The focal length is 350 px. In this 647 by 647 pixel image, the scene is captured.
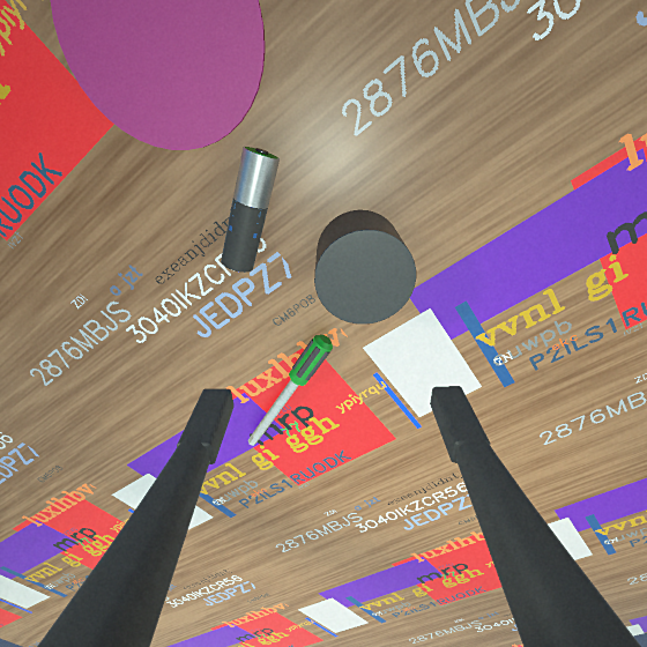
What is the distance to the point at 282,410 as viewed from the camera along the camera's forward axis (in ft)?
1.009

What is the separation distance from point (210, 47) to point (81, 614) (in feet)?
0.737

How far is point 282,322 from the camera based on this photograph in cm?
26.4

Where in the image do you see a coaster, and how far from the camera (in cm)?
(165, 64), 18.3 cm

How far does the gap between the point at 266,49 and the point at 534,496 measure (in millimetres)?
442

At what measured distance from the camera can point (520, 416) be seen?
1.011 feet

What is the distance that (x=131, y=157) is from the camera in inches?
8.24

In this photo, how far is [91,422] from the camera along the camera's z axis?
317 millimetres

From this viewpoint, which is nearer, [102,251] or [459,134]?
[459,134]

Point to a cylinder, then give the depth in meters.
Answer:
(363, 268), 0.191 meters

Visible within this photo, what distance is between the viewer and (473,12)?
175 millimetres

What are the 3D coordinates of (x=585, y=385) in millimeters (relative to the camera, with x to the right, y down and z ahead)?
(215, 51, 290)

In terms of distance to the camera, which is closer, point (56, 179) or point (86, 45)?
point (86, 45)

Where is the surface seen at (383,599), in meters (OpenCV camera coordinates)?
(0.080, 0.370, 0.473)

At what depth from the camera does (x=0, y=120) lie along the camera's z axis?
200 millimetres

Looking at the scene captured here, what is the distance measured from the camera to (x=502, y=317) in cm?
26.0

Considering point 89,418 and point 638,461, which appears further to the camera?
point 638,461

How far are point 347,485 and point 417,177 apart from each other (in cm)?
29.3

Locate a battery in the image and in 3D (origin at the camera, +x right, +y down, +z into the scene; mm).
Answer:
(248, 208), at (-43, -66, 203)

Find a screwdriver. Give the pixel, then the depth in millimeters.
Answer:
(298, 378), 269 millimeters

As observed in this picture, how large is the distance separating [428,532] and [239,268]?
0.362m
